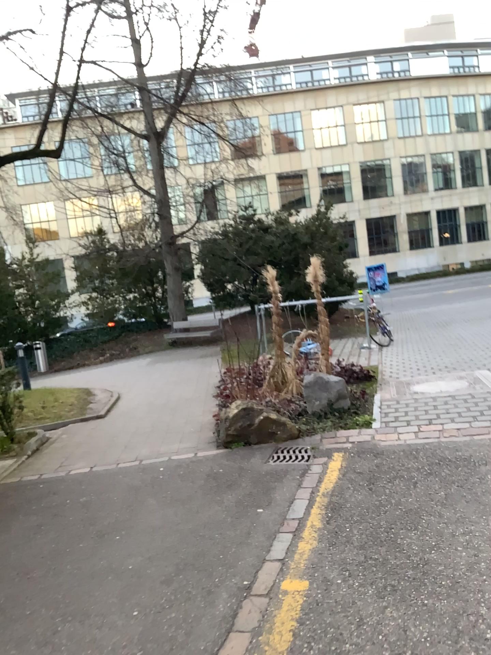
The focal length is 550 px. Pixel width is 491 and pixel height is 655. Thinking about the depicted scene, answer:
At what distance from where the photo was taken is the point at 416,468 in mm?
4070

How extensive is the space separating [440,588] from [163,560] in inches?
59.7

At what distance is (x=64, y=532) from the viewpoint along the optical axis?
12.2ft

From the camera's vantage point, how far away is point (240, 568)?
2982 mm

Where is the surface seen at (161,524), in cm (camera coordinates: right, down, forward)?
(-56, 137, 366)

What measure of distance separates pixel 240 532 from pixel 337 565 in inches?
30.1

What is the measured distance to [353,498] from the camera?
3.69 metres

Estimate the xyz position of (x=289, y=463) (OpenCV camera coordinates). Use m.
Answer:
(0.38, 1.21, 4.65)

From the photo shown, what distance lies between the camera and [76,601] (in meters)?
2.83

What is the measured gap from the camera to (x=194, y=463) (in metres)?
4.95

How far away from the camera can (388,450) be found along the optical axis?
4582 millimetres

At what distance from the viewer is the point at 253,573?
2916mm

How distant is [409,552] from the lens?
2.88 metres

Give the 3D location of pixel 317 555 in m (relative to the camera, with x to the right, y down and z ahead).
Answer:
(0.40, 1.29, 3.00)
